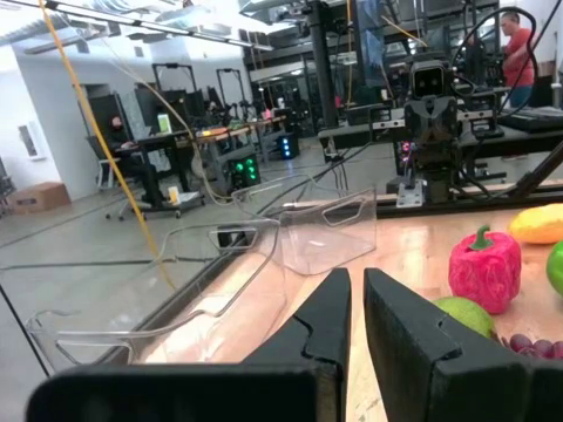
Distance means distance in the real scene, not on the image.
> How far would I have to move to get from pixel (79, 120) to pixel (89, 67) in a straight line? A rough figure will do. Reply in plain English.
My estimate is 92cm.
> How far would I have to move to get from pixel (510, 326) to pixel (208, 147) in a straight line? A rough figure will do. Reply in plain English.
My estimate is 448cm.
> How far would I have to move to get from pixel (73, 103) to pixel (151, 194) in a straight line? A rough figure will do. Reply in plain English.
My estimate is 276cm.
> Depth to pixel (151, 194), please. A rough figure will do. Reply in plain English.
Its depth is about 432cm.
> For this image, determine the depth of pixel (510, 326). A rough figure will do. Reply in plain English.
The depth is 36cm.
